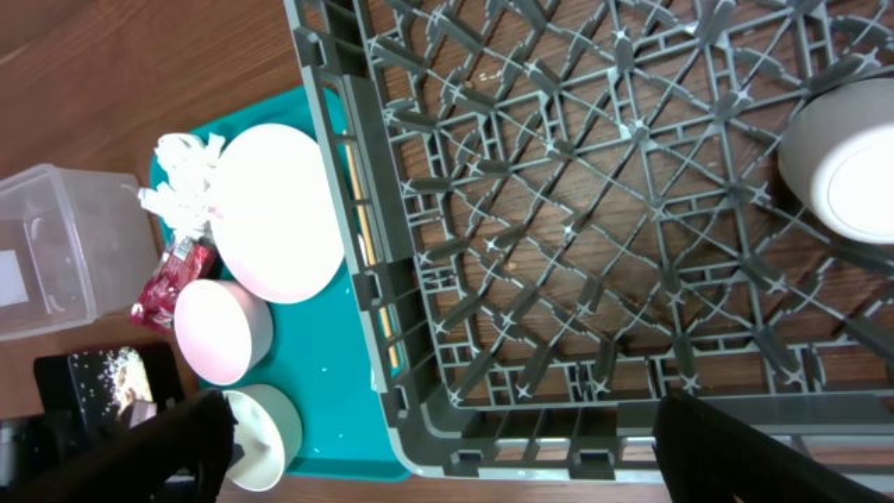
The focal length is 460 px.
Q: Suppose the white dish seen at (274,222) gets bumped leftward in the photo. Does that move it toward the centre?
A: No
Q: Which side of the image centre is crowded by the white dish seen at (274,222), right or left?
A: Left
